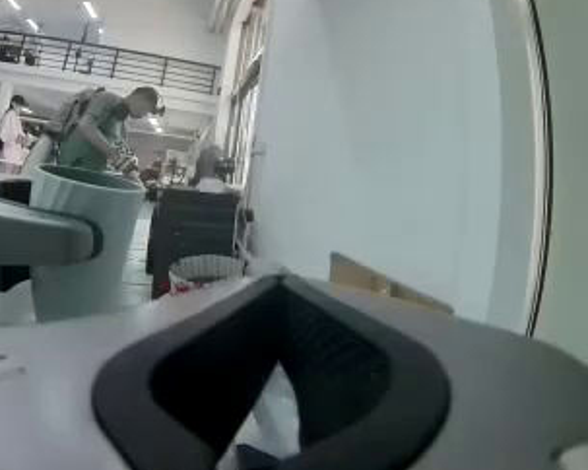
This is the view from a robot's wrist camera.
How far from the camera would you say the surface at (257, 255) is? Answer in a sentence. The distance between the lens and the surface at (257, 255) is 7.6 feet.
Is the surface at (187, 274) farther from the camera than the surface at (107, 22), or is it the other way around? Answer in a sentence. Comparing the surface at (187, 274) with the surface at (107, 22), the object at greater depth is the surface at (107, 22).
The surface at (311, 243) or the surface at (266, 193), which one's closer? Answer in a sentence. In this photo, of the surface at (266, 193) and the surface at (311, 243), the one closer to the camera is the surface at (311, 243).
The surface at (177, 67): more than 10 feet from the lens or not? Yes
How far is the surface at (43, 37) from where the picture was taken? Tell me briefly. The camera depth at the surface at (43, 37) is 13.4 feet.
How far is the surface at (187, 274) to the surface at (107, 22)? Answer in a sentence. The surface at (107, 22) lies at a distance from the surface at (187, 274) of about 20.3 feet.
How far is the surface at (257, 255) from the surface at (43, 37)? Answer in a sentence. In the real scene, the surface at (257, 255) and the surface at (43, 37) are separated by 22.3 feet, point to point.
